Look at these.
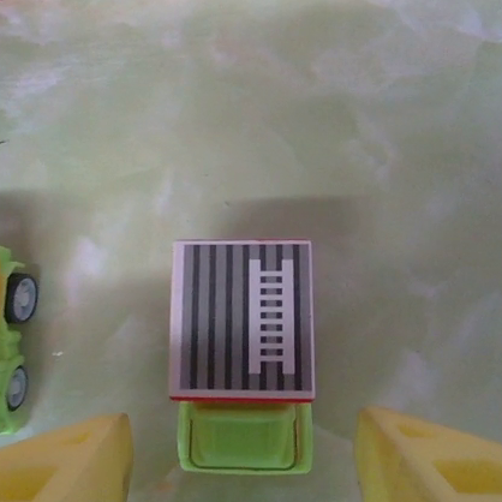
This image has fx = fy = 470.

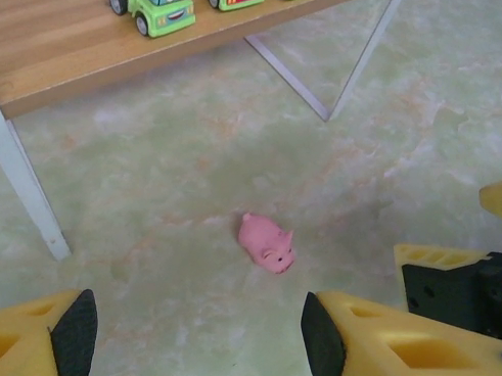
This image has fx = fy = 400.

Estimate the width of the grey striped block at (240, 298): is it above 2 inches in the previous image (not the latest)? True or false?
False
